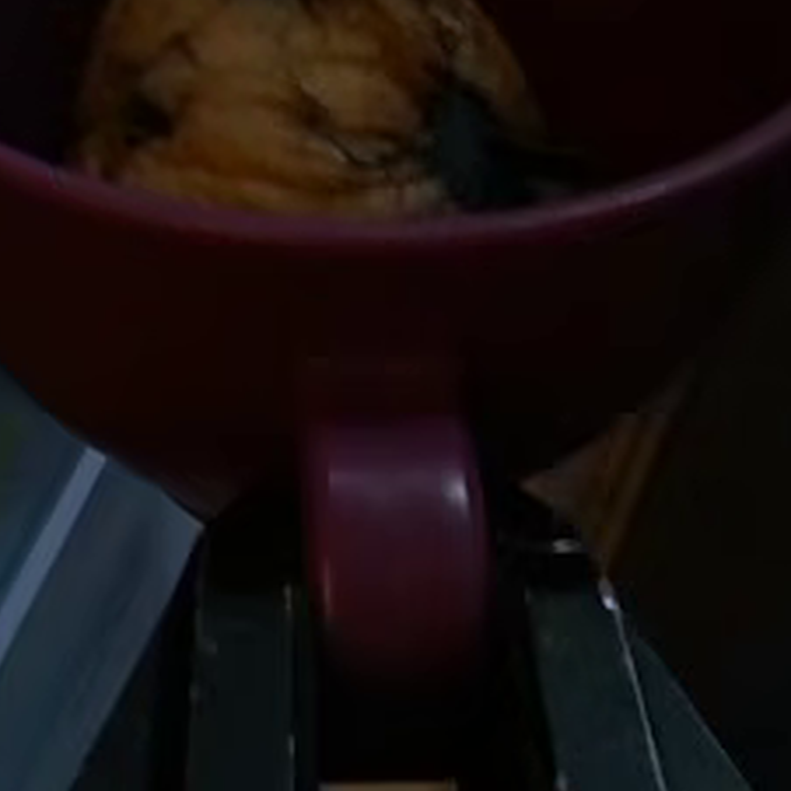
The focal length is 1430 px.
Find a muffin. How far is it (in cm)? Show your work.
Location: (309, 75)
Endpoints: (92, 40), (505, 40)
Size in the image = 505 - 92 = 413 px
Actual size ≈ 4.3 cm
Depth = focal length * actual size / size in the image = 1430 * 4.3 / 413 = 14.9 cm
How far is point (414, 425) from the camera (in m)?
0.09
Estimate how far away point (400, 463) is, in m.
0.09
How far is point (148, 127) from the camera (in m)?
0.15
